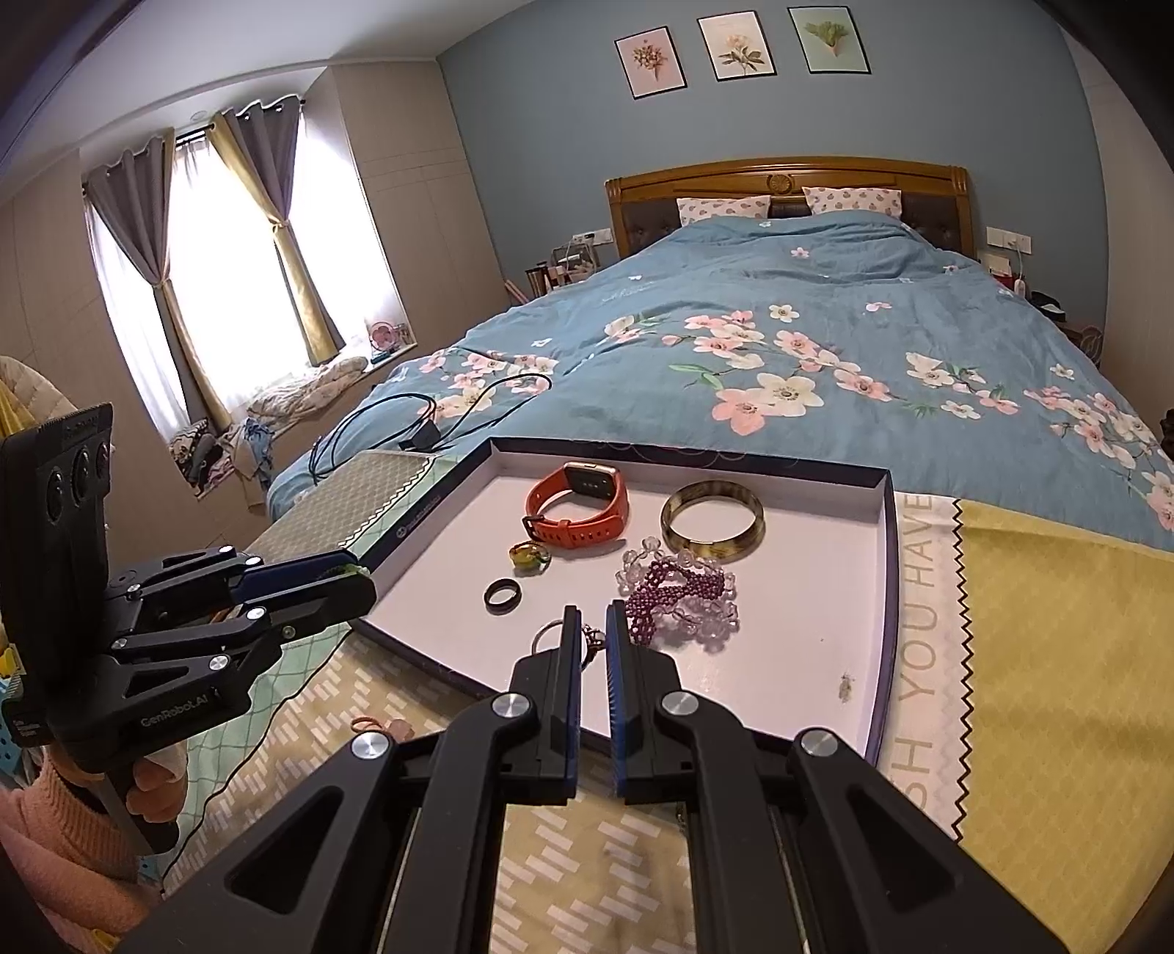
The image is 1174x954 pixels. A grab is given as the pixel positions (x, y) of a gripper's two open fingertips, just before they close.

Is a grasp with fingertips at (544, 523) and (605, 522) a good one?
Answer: No

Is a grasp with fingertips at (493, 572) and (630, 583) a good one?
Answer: No

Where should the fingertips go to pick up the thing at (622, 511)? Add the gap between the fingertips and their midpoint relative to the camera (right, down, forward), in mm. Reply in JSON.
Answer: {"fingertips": [[513, 542], [645, 498]], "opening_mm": 90, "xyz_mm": [-6, 8, 291]}

